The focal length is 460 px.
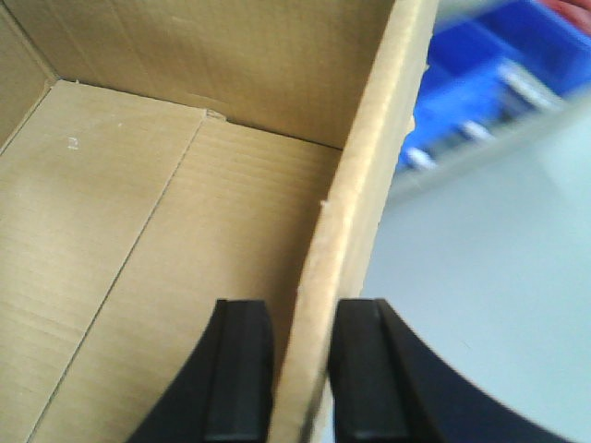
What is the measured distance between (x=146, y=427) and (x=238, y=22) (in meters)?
0.237

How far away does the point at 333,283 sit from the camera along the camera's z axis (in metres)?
0.100

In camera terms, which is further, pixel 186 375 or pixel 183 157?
pixel 183 157

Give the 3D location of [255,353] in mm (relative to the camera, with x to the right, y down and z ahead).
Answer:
(-8, 28, 87)

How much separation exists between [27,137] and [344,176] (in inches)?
13.09

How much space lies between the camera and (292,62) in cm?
27.2

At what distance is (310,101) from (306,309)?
0.220 metres

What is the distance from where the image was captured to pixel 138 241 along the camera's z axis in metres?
0.312

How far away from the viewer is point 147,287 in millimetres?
295

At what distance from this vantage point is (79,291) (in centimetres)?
30.0

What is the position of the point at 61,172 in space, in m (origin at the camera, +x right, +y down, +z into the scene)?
(-0.174, -0.025, 0.342)

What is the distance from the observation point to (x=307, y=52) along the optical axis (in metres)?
0.259

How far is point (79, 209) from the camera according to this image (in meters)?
0.327

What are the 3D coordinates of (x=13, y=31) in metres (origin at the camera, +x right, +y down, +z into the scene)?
(-0.203, -0.126, 0.331)

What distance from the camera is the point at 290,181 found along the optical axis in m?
0.320

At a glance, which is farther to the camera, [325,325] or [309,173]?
[309,173]

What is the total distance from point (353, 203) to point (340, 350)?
35 mm

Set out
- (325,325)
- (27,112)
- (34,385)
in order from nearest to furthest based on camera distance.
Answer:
(325,325) < (34,385) < (27,112)

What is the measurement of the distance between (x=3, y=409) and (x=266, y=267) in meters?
0.175

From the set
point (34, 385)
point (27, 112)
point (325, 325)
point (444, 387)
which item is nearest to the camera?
point (444, 387)

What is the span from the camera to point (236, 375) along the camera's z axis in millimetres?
81

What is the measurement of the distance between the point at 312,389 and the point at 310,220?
21.7 cm

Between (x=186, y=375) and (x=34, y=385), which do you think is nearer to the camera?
(x=186, y=375)
